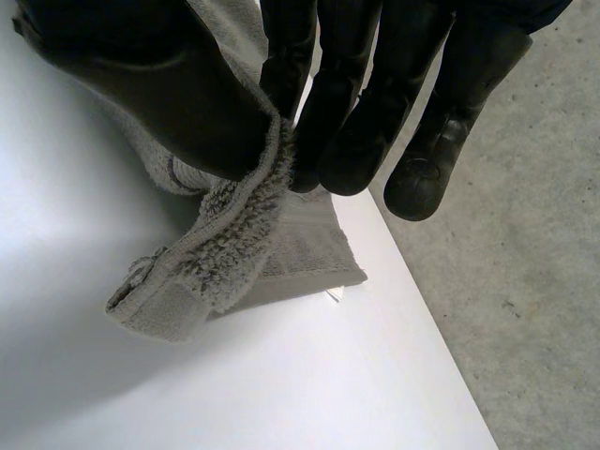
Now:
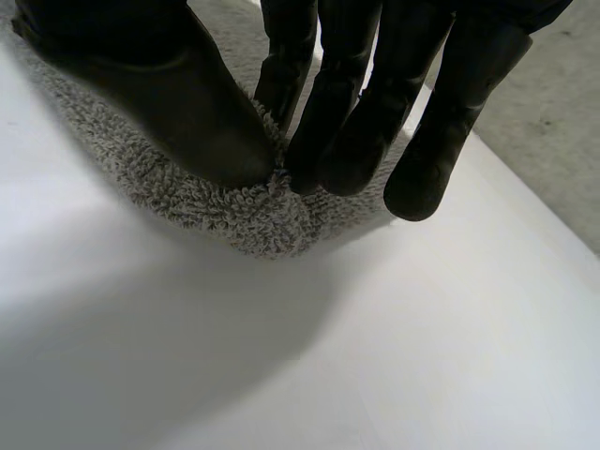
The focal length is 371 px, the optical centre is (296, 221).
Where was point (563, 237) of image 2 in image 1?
[407, 297]
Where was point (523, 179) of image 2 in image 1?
[393, 235]
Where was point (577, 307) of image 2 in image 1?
[383, 367]
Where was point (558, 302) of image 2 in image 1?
[365, 359]
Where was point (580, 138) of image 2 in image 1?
[444, 211]
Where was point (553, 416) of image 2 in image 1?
out of view
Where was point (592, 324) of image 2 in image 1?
[391, 385]
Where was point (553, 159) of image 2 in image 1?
[420, 224]
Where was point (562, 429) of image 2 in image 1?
out of view
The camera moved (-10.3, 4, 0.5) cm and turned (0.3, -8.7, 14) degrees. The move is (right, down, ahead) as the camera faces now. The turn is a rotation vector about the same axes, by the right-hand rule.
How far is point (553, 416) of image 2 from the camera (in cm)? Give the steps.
Match in image 1: out of view, so can't triangulate
Estimated depth ≈ 29.2 cm
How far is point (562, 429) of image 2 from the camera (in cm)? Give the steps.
Match in image 1: out of view, so can't triangulate
Estimated depth ≈ 28.8 cm
